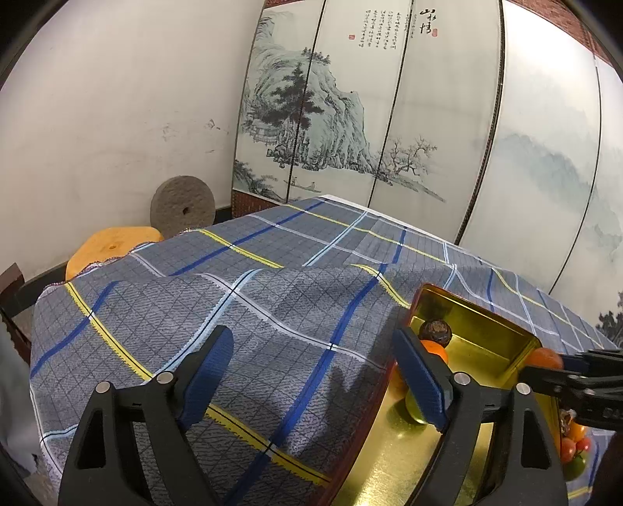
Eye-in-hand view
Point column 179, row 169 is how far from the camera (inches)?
The camera is 49.0 in from point column 179, row 169.
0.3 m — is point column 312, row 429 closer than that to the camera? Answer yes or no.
Yes.
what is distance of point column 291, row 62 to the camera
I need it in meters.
Looks like 1.003 m.
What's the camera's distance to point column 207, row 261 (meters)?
Estimated at 0.277 m.
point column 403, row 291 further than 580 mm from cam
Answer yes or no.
No.
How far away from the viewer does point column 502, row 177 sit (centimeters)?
Somewhere near 60.4 cm.
